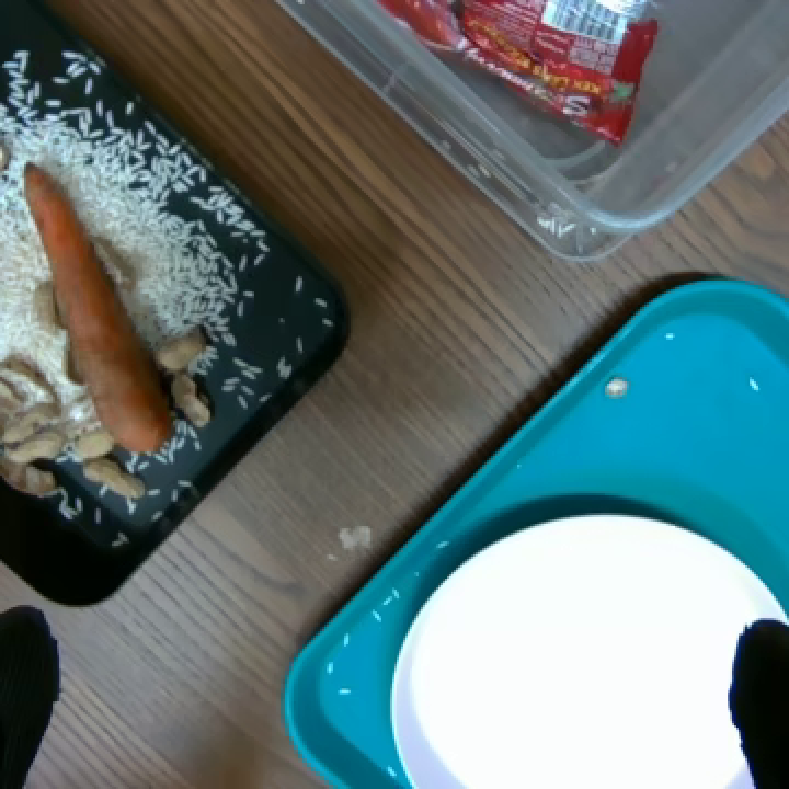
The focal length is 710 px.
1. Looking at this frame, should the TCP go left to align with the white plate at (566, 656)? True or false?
False
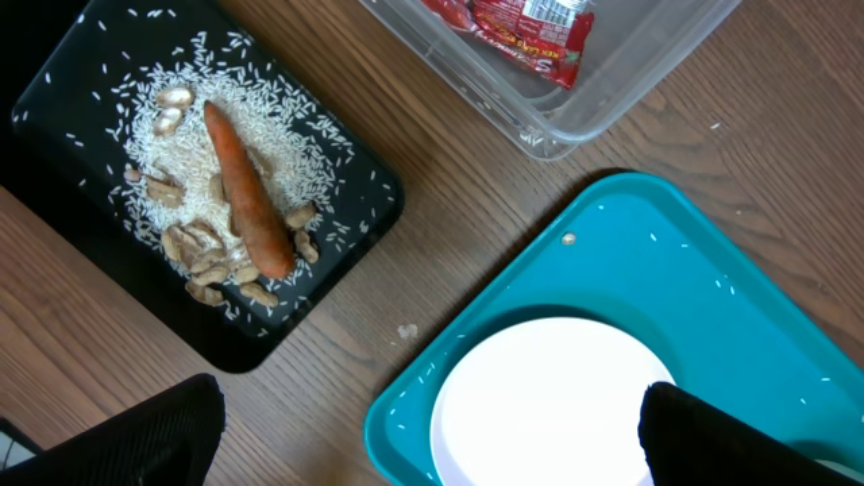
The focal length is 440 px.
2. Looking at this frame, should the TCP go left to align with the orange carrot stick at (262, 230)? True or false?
True
